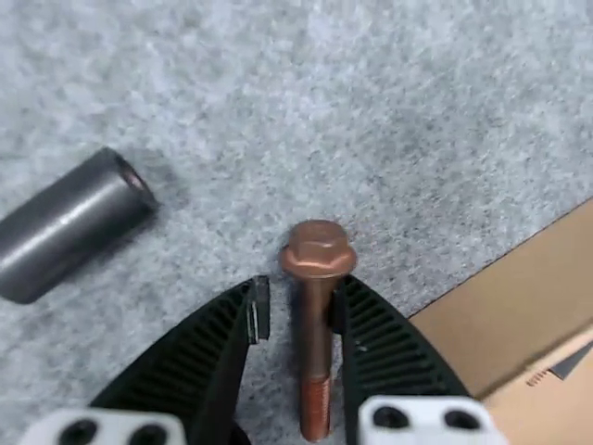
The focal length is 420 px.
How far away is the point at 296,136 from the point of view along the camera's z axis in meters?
0.105

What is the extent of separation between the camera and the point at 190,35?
0.093 metres

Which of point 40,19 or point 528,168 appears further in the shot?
point 528,168

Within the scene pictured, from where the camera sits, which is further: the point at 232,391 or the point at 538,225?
the point at 538,225

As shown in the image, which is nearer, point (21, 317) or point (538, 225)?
point (21, 317)

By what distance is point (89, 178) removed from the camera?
8.3cm

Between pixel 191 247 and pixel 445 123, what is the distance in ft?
0.249

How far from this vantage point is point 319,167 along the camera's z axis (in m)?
0.110

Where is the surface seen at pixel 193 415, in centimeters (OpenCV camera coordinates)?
(-1.8, 3.8, 8.1)

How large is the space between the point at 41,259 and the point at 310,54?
0.074m

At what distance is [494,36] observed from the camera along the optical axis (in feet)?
0.367

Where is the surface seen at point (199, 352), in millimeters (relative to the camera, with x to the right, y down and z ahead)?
(-19, 31, 96)

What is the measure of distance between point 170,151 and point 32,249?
0.035m

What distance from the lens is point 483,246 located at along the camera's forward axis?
5.22 inches

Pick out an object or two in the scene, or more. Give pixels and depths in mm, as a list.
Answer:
- bolt [318,254]: 101 mm

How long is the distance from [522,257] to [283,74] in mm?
95

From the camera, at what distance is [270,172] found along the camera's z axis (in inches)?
4.18

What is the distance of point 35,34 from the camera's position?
3.36 inches
